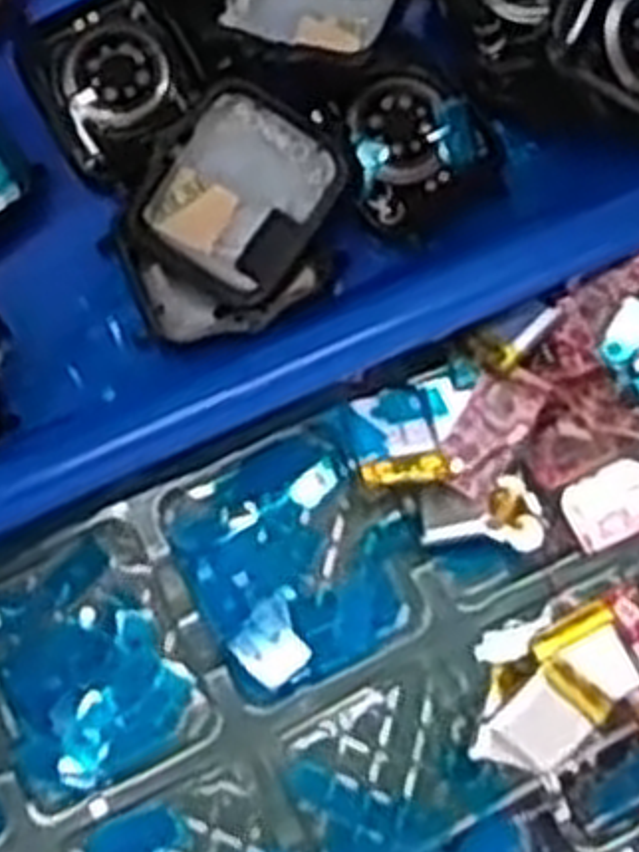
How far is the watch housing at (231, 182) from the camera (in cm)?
33.4
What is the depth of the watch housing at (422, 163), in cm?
34.3
